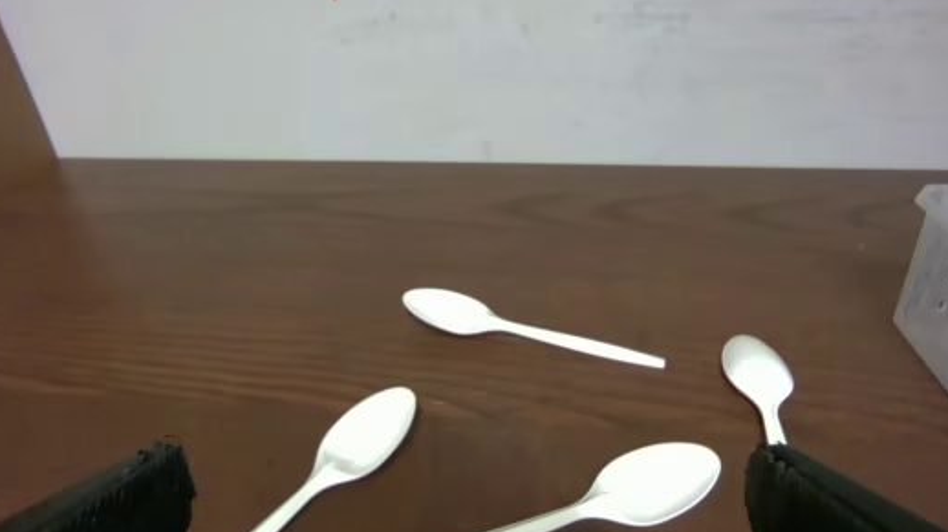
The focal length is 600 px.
> What is the projected distance from the fingertips to the white plastic spoon near (366, 436) along the approach direction?
Roughly 16.4 cm.
> Does the end effector need a leftward or rightward shift to align with the white plastic spoon near (366, 436)?
Left.
